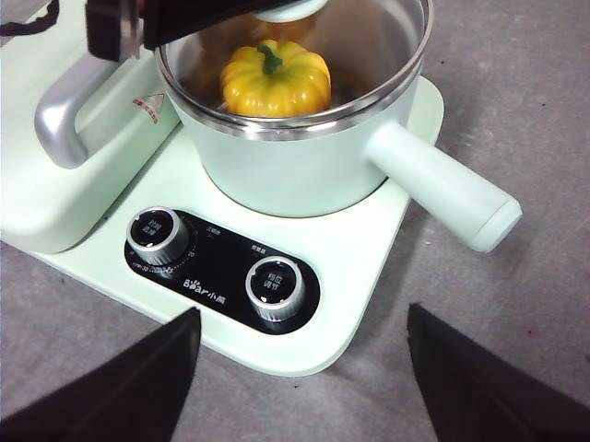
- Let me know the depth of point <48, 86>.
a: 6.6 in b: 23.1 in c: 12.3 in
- c: 12.3 in
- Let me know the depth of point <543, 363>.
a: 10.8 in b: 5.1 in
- a: 10.8 in
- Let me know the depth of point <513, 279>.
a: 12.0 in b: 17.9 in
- a: 12.0 in
